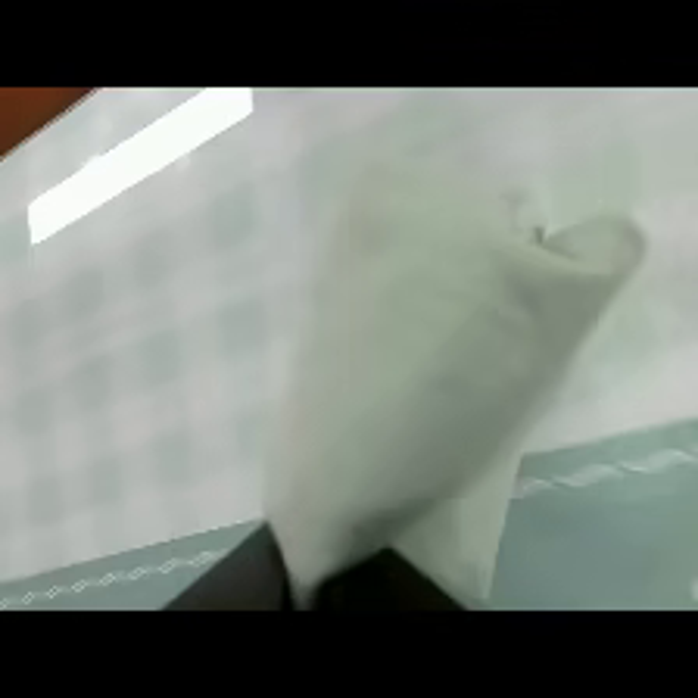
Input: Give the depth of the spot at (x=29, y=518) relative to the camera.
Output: Around 66.0 centimetres
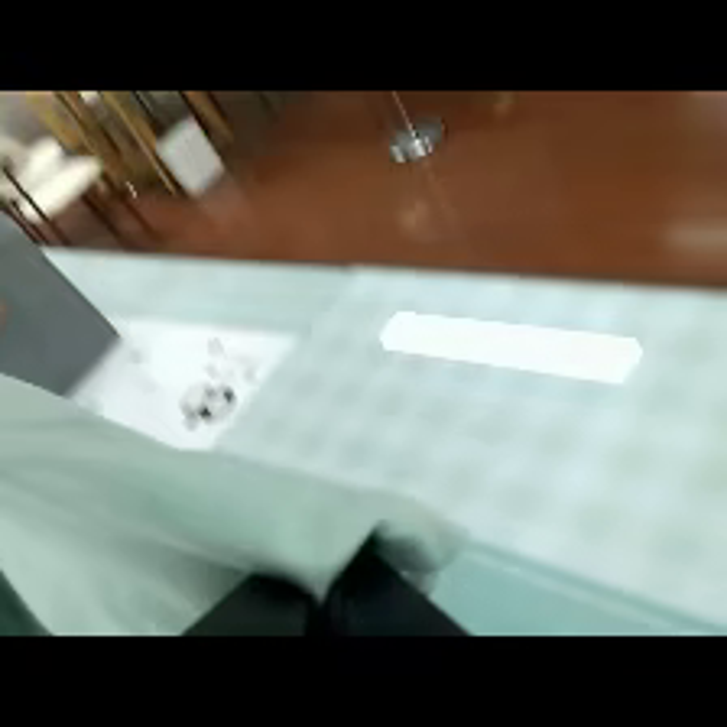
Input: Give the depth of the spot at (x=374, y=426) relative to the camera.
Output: Around 91.6 centimetres
